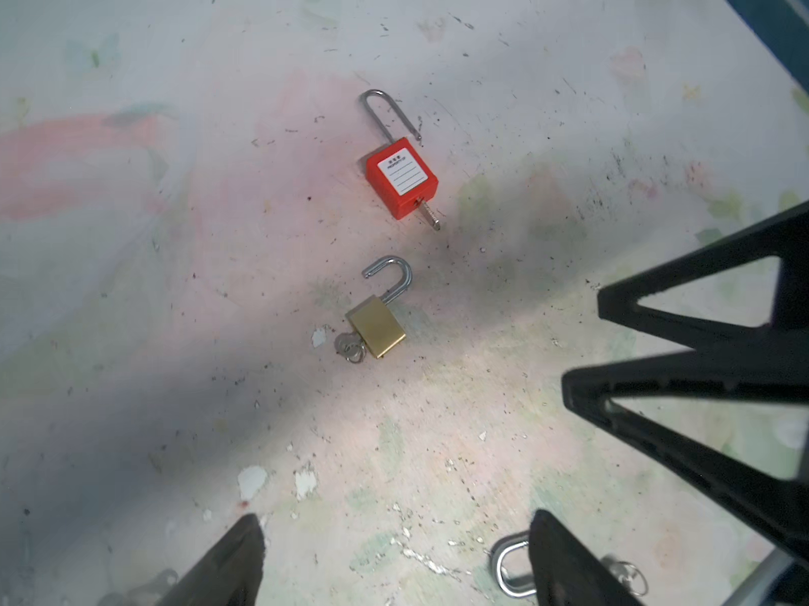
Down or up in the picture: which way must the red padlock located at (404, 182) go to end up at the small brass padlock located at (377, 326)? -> Down
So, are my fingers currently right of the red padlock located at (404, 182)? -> No
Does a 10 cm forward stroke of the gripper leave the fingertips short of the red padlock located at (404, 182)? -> Yes
